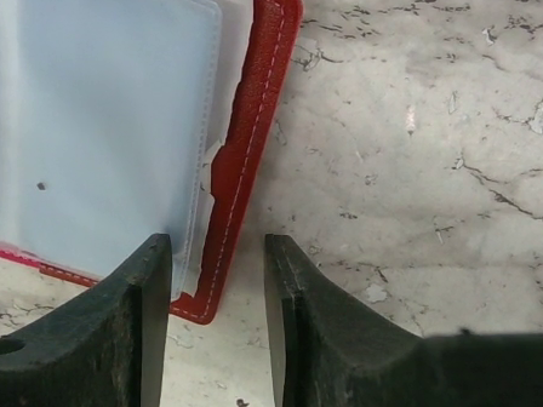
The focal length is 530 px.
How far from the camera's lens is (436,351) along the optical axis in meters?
0.035

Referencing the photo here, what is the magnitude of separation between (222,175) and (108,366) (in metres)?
0.073

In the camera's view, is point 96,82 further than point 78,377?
Yes

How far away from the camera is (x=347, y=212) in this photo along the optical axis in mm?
145

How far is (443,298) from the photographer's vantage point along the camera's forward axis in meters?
0.154

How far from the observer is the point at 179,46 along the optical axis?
4.89 inches

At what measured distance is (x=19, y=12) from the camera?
12.3 centimetres

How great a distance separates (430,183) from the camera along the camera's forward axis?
138mm

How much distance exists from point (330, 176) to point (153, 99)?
0.164 ft

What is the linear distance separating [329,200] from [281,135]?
22mm

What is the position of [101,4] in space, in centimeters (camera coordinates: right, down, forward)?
(-4.1, -4.8, 12.1)

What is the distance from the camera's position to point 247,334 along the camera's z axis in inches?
6.68

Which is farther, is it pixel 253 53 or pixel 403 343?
pixel 253 53

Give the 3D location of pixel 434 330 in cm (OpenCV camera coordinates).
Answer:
(4.8, 3.7, 16.0)

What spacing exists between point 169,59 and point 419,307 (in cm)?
9.9

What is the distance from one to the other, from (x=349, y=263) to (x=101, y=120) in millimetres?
79

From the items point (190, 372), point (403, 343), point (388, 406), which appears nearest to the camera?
point (388, 406)

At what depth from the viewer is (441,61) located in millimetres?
123

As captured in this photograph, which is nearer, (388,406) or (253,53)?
(388,406)

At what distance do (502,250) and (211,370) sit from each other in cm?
10.0

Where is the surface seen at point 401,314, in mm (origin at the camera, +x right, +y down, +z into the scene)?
(38, 32, 158)

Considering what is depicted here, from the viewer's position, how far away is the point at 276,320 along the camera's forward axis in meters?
0.128

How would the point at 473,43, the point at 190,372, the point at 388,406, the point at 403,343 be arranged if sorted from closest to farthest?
the point at 388,406
the point at 403,343
the point at 473,43
the point at 190,372
